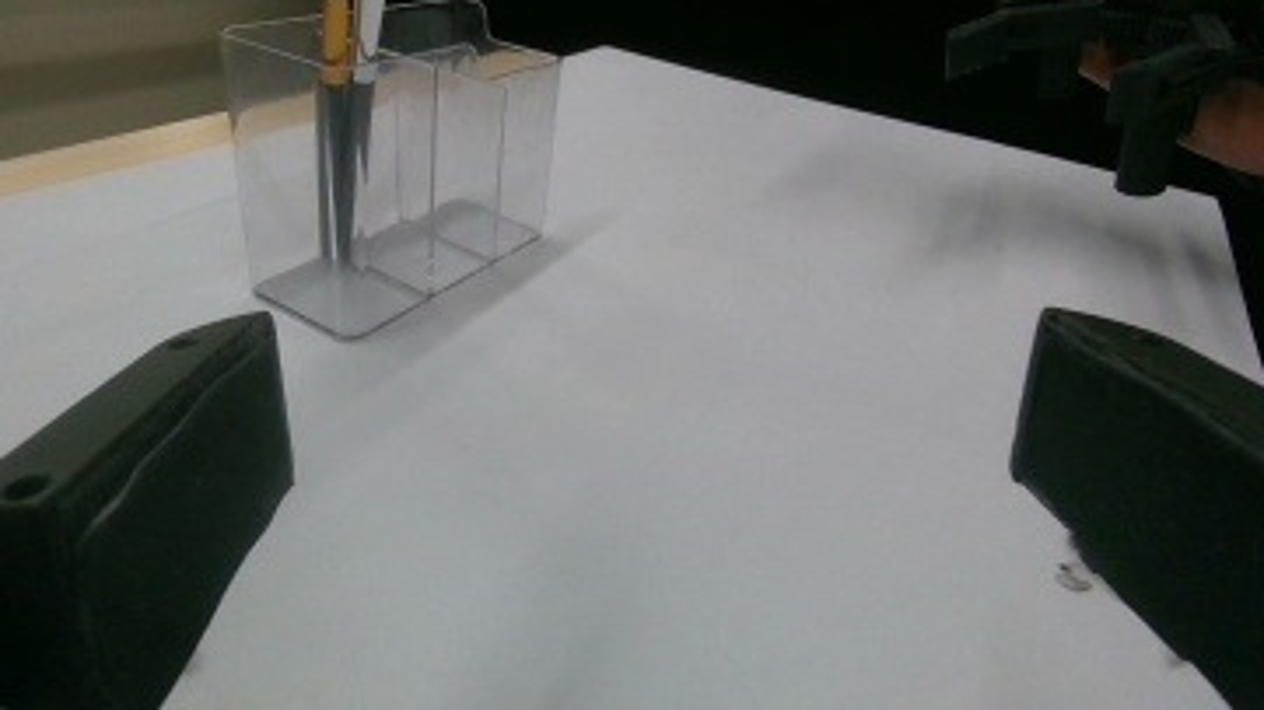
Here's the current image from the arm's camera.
Q1. Looking at the picture, what's the actual width of the organizer?
A1. 0.131 meters or so.

Q2. Can you tell how far the organizer is from the camera?
A2. 0.256 meters or so.

